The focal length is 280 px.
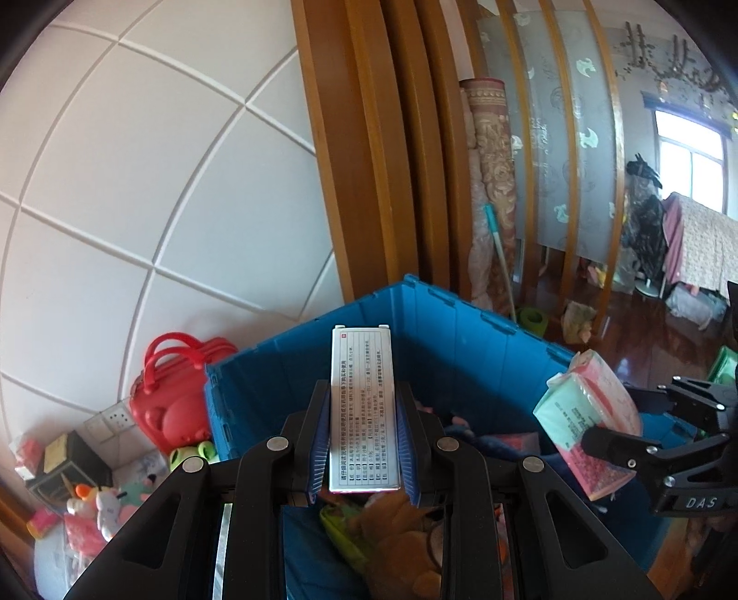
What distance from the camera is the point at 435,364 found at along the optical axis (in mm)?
534

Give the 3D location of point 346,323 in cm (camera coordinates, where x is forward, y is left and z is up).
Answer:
(50.3, 3.3, -1.4)

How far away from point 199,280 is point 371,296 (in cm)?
40.3

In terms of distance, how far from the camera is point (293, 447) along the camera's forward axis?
7.9 centimetres

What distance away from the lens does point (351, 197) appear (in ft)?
2.052

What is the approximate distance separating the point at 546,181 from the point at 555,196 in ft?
0.259

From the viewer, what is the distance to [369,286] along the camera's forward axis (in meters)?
0.751

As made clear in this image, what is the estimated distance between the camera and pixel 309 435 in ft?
0.277

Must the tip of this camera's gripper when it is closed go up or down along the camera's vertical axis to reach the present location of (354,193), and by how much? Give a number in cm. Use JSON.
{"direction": "up", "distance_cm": 32.2}

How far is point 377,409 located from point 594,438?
0.420 ft

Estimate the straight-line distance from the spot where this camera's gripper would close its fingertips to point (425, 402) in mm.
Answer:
514

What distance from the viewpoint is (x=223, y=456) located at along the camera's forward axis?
0.844ft

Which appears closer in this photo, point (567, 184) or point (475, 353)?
point (475, 353)

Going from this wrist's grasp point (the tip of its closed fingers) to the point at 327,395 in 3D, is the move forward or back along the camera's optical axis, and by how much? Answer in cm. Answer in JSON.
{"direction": "back", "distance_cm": 2.0}

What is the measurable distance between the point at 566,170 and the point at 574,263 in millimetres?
421

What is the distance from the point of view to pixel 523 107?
2.691 ft

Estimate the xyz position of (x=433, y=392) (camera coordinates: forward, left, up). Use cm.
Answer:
(56.7, -14.2, -15.9)

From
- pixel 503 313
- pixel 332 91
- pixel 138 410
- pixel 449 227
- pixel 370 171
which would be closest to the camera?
pixel 138 410

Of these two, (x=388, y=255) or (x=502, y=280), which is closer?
(x=388, y=255)

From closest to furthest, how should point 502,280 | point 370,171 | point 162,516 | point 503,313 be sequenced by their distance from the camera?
point 162,516 → point 370,171 → point 502,280 → point 503,313

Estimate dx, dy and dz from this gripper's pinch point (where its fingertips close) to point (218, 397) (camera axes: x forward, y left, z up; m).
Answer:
(0.197, 0.192, -0.072)

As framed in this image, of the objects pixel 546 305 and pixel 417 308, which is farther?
pixel 546 305

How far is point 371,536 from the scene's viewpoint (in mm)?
295

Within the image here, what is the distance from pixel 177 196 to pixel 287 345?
415 mm

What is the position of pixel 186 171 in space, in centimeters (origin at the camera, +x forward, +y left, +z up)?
(47.0, 38.7, 31.1)

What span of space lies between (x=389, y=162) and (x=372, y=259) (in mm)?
254

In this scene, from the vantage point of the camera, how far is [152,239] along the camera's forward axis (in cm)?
47.5
